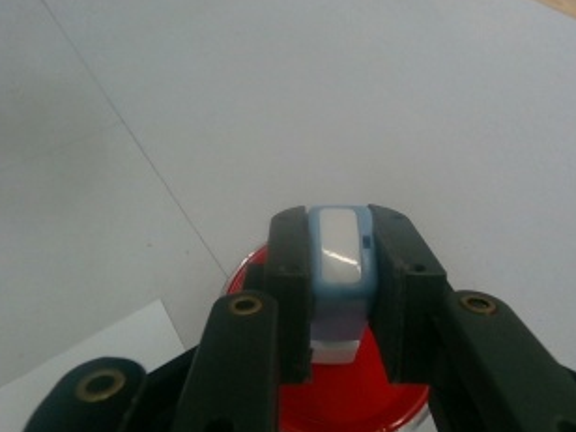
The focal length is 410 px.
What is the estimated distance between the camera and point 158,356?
5.72 inches

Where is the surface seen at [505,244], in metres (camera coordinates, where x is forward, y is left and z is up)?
(0.170, -0.093, -0.012)

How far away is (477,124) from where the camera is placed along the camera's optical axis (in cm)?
21.4

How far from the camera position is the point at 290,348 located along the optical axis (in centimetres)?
7.5

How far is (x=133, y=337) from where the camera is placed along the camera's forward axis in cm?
15.0

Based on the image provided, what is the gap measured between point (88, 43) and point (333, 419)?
0.263m

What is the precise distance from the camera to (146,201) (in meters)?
0.187

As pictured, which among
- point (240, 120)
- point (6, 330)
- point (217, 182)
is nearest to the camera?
point (6, 330)

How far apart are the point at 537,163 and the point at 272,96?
0.468 ft

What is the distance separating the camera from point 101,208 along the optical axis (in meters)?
0.185

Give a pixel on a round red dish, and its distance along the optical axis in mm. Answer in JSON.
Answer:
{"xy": [345, 410], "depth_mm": 122}

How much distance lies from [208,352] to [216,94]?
19.7 centimetres

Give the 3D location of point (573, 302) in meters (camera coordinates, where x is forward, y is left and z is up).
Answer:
(0.154, -0.111, -0.034)

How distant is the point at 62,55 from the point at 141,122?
88mm

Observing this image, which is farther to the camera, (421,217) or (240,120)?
(240,120)

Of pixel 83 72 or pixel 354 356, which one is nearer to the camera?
pixel 354 356

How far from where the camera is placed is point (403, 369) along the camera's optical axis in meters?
0.076

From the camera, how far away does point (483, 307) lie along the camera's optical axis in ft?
0.223
